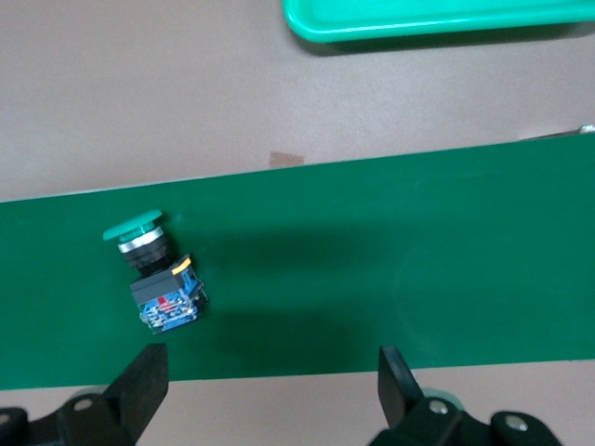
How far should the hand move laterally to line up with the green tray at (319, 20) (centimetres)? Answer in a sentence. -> The side offset from the fingertips to the green tray at (319, 20) works out to 2.7 centimetres right.
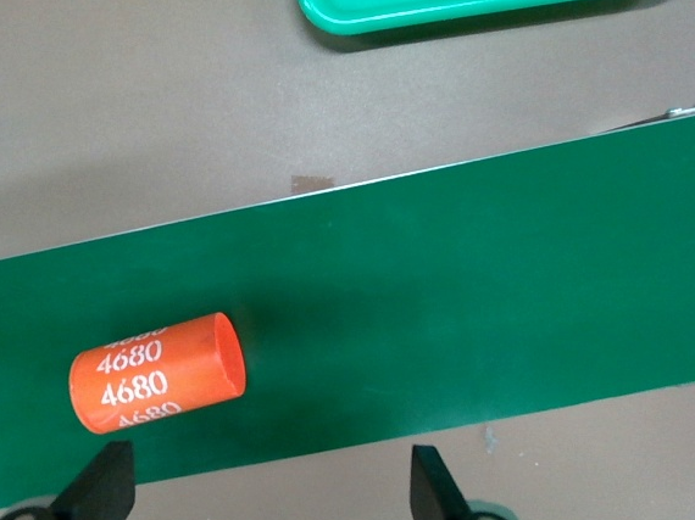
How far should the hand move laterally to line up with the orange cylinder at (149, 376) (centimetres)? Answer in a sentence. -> The side offset from the fingertips to the orange cylinder at (149, 376) works out to 6.3 centimetres left.
